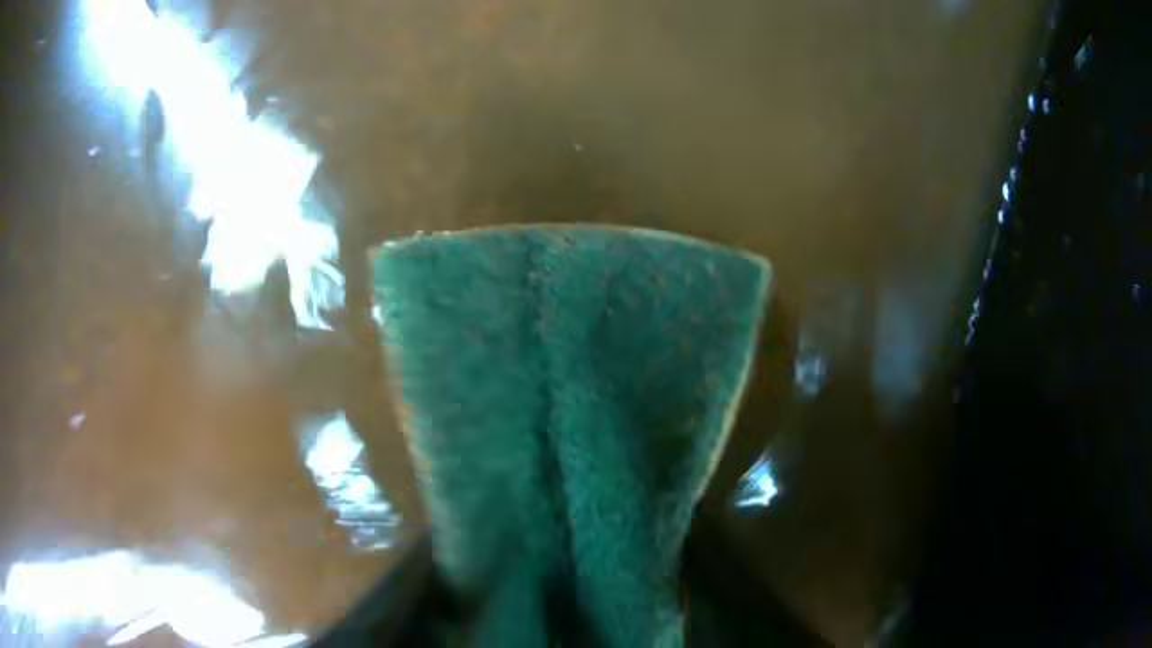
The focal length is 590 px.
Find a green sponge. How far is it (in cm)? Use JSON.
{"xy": [567, 396], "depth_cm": 8.7}
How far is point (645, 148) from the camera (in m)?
0.097
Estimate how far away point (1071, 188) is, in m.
0.092
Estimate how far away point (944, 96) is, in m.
0.100
